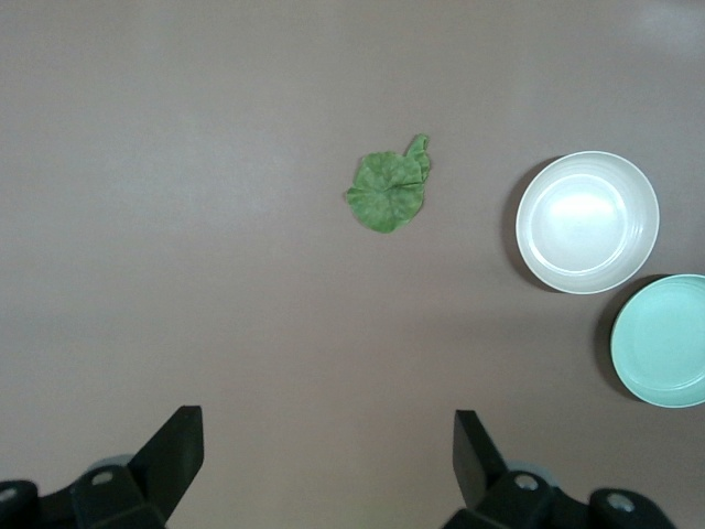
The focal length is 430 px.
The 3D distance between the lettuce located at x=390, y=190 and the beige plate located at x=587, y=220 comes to 28 cm.
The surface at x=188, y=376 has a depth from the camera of 65 cm.
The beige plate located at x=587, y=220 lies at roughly 60 cm from the camera.
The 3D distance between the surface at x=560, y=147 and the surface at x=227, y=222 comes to 49 cm.
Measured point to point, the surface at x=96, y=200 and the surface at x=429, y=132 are 49 cm apart.
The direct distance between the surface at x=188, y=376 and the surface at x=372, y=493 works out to 34 cm.
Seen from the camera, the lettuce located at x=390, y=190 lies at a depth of 61 cm.
